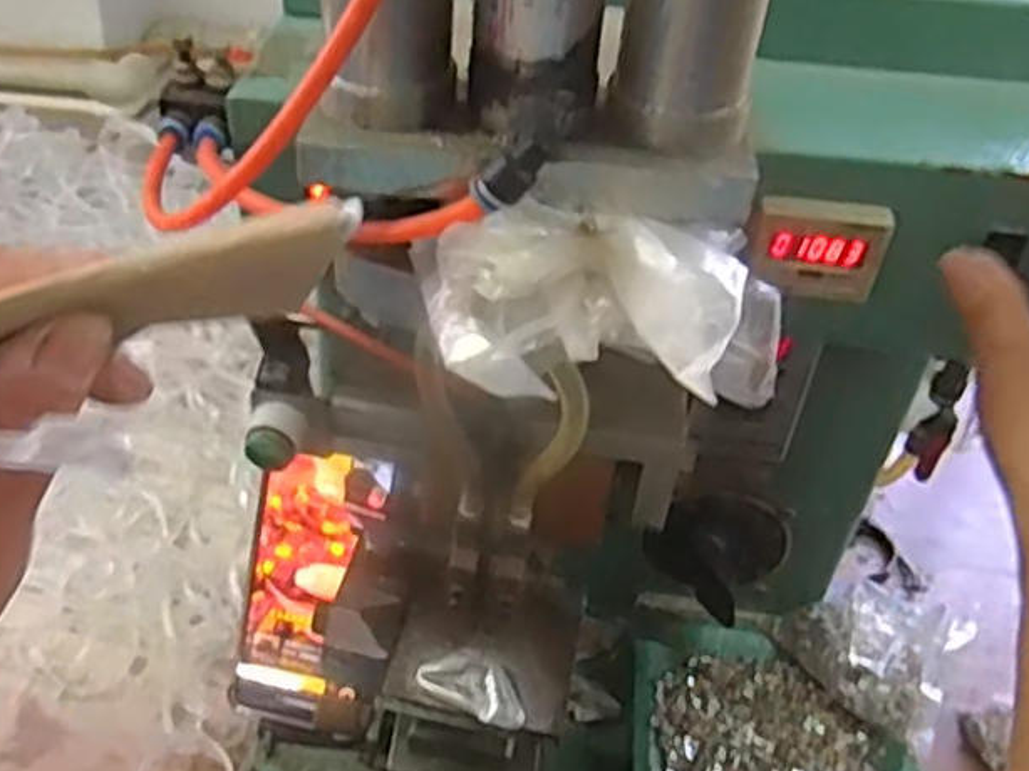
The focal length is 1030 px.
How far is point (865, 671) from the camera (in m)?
0.561
